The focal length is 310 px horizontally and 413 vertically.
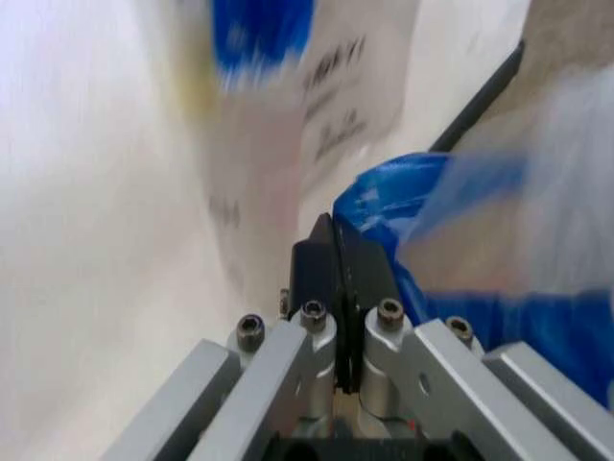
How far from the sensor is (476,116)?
578 millimetres

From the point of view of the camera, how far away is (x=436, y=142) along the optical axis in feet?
1.752

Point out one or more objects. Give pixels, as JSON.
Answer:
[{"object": "garbage bag", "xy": [384, 216]}]

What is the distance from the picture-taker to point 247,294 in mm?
387
